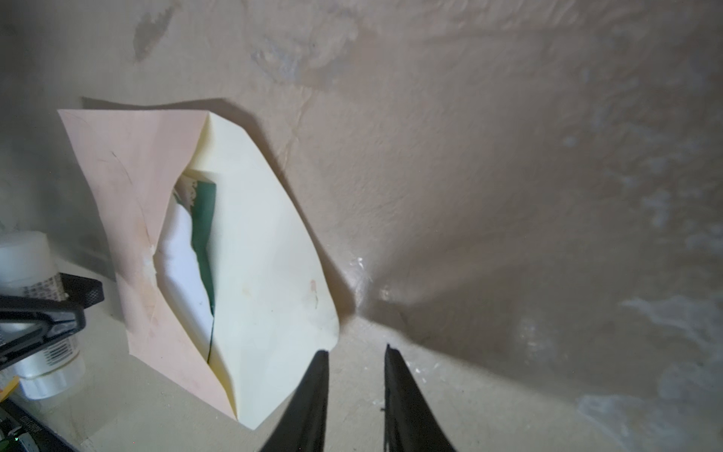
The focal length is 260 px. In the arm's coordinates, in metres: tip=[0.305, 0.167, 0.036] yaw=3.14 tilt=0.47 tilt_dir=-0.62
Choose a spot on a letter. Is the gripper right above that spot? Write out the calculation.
Letter: at (183, 266)
Where the gripper would land: (371, 336)
Error right in the image ≈ -0.109 m
Error up in the image ≈ 0.018 m
Image right, in the arm's axes = (cos(yaw), sin(yaw)) = (cos(3.14), sin(3.14)) = (-1.000, 0.002)
Image up, in the arm's axes = (-sin(yaw), cos(yaw)) = (-0.002, -1.000)
Move = error right × image right + error up × image up = -0.109 × (-1.000, 0.002) + 0.018 × (-0.002, -1.000) = (0.109, -0.018) m
Goal = tip + move = (0.305, 0.167) + (0.109, -0.018) = (0.414, 0.149) m
Length of the move = √(0.109² + (-0.018)²) = 0.110 m
Lined up (within 0.02 m)? 0.110 ≥ 0.02, so no
